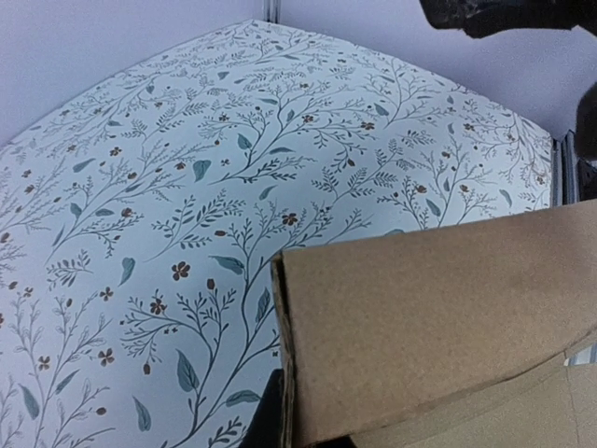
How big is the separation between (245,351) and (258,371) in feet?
0.056

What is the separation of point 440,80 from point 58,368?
0.655m

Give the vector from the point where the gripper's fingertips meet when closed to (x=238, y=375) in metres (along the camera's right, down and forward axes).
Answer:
(-0.039, 0.054, 0.104)

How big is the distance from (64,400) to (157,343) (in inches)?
3.63

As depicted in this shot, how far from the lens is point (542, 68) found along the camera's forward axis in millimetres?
399

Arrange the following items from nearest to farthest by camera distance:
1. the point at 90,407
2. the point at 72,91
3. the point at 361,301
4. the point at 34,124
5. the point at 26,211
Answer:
the point at 361,301 < the point at 90,407 < the point at 26,211 < the point at 34,124 < the point at 72,91

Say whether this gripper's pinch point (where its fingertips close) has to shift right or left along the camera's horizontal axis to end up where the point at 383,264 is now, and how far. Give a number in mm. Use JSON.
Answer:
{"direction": "right", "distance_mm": 22}

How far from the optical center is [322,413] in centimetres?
5.0

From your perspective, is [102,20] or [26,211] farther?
[102,20]

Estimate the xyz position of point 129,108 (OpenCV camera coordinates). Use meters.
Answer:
(-0.243, -0.162, 0.402)

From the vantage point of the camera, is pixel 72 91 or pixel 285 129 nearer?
pixel 285 129

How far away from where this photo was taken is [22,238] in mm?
255

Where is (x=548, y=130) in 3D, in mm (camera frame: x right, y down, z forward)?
(477, -168, 453)

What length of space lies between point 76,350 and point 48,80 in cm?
45.2

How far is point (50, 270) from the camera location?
0.236 m

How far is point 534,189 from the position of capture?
32.8 centimetres

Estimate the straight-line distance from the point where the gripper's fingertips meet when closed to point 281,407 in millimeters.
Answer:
24

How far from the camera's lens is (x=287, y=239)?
0.885 feet

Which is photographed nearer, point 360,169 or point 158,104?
point 360,169

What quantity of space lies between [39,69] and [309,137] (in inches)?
17.89

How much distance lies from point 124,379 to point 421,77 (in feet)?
1.919

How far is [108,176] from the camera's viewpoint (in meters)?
0.312

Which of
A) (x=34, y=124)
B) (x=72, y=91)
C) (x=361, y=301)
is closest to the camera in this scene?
(x=361, y=301)

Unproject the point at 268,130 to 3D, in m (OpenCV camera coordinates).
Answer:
(-0.033, -0.106, 0.366)

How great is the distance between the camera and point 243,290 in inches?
9.38

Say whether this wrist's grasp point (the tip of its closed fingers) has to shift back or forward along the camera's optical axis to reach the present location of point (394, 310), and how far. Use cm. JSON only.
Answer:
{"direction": "back", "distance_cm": 2.5}

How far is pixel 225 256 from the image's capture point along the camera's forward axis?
0.257 metres
